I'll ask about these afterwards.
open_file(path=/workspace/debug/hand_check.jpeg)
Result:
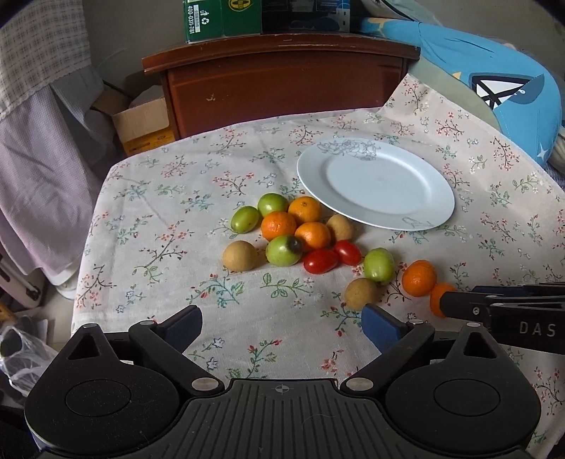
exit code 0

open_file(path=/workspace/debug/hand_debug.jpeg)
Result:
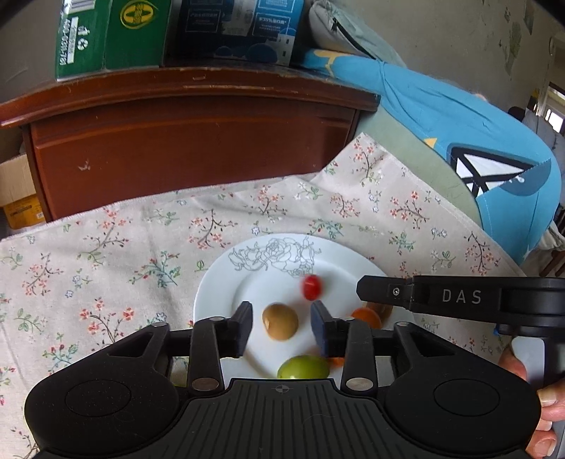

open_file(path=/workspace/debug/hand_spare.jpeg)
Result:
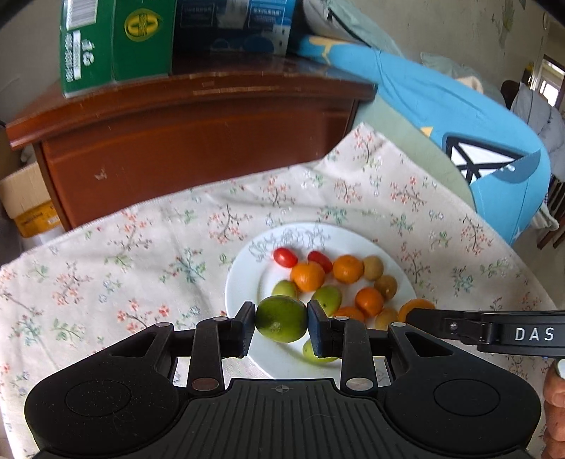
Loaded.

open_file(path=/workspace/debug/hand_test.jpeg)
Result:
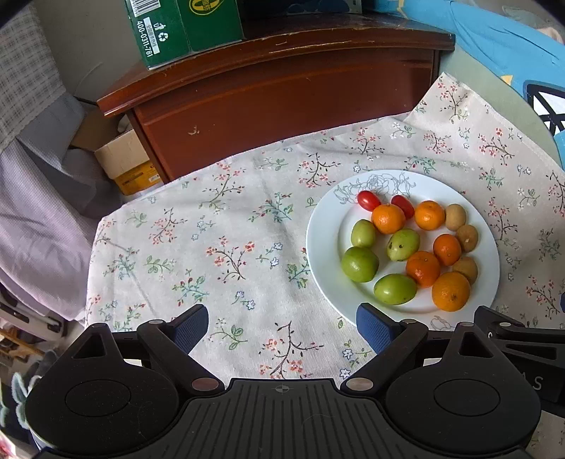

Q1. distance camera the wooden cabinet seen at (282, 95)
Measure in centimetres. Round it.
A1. 30 centimetres.

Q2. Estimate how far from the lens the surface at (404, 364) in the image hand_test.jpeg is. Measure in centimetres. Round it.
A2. 7 centimetres.

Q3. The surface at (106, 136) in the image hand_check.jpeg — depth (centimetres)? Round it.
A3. 44 centimetres.

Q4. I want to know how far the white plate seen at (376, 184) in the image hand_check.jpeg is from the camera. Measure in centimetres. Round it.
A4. 31 centimetres.

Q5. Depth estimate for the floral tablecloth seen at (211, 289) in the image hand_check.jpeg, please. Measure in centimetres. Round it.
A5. 22 centimetres.

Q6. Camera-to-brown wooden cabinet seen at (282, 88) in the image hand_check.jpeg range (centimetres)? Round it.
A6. 40 centimetres.

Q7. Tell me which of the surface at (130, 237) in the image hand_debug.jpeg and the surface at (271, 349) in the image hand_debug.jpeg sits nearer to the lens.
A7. The surface at (271, 349) in the image hand_debug.jpeg.

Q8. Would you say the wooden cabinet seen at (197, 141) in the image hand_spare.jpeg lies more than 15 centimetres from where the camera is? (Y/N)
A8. Y.

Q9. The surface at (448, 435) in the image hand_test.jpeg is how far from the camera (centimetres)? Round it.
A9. 4 centimetres.

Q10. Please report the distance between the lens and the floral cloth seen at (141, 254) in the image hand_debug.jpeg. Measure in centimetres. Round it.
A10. 24 centimetres.

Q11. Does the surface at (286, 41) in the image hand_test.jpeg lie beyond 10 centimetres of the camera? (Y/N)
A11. Y.

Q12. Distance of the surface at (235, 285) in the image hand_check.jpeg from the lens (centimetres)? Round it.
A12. 23 centimetres.

